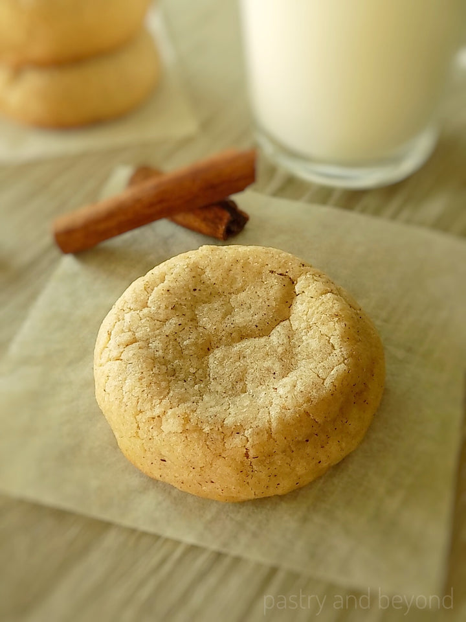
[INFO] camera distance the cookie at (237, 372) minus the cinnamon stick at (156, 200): -45 mm.
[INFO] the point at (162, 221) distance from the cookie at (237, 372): 60 mm.
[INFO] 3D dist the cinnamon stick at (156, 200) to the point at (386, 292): 70 mm.
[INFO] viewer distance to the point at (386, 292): 267 mm.
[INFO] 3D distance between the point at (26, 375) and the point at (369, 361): 89 mm.
